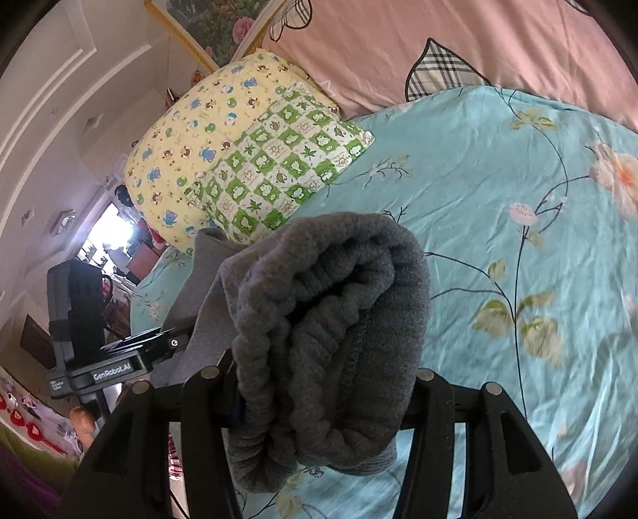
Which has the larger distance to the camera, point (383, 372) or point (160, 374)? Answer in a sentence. Point (160, 374) is deeper.
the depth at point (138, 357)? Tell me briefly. About 12.2 cm from the camera.
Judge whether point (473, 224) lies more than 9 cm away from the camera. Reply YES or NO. YES
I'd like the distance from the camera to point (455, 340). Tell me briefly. About 15.9 cm.
